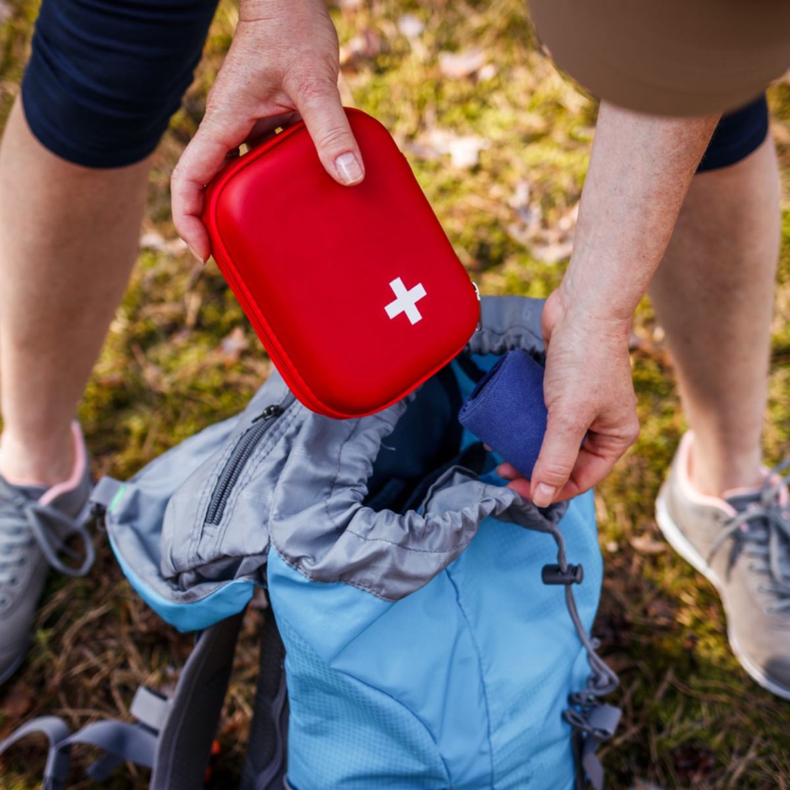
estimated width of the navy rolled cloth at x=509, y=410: 7.0 centimetres
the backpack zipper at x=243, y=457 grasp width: 1.1 centimetres
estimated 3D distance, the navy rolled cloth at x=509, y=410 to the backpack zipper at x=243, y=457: 17.5 centimetres
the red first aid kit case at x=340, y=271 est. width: 12.5 centimetres
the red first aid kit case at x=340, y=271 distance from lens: 58.5 centimetres
